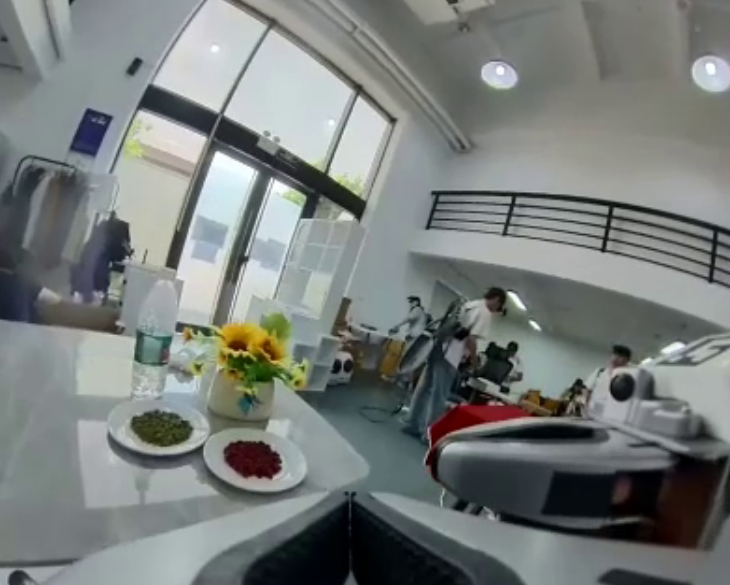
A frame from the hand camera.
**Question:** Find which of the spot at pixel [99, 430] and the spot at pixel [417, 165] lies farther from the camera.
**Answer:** The spot at pixel [417, 165] sits farther back.

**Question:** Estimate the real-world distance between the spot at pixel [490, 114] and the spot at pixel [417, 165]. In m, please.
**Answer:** They're about 1.89 meters apart.

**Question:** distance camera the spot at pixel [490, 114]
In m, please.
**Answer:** Estimated at 5.07 meters.

